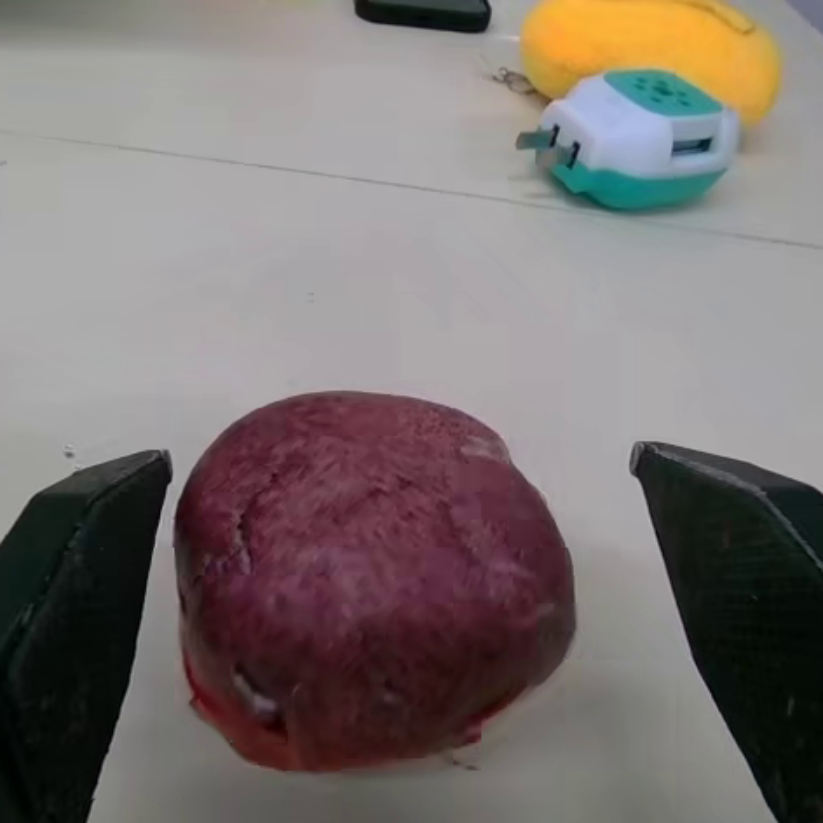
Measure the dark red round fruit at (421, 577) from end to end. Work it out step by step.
True span ≈ 4.9 cm
Opposite edges: (176, 587), (572, 572)
Span in pixels = √((572 - 176)² + (587 - 572)²) = 396 px
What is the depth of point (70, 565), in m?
0.067
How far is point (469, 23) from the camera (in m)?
0.374
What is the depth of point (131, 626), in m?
0.079
